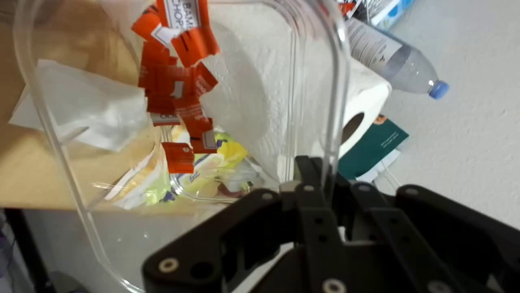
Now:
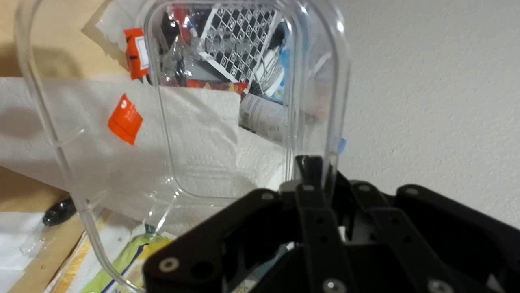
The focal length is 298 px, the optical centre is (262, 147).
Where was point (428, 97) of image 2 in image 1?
out of view
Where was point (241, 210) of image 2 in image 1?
on the gripper
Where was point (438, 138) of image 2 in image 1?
out of view
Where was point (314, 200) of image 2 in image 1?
on the gripper
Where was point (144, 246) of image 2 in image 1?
[224, 140]
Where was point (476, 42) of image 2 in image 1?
out of view
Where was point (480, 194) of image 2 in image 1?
out of view
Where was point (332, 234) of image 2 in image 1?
on the gripper
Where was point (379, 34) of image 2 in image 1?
out of view
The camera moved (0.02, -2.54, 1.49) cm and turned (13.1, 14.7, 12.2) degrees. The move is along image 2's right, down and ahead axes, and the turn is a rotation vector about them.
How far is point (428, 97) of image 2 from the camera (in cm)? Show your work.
Same point in image 1: out of view, so can't triangulate
Depth by eye ≈ 69.7 cm
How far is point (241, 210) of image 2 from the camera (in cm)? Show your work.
Same point in image 1: it moves with the camera, so can't triangulate
Depth by eye ≈ 11.0 cm
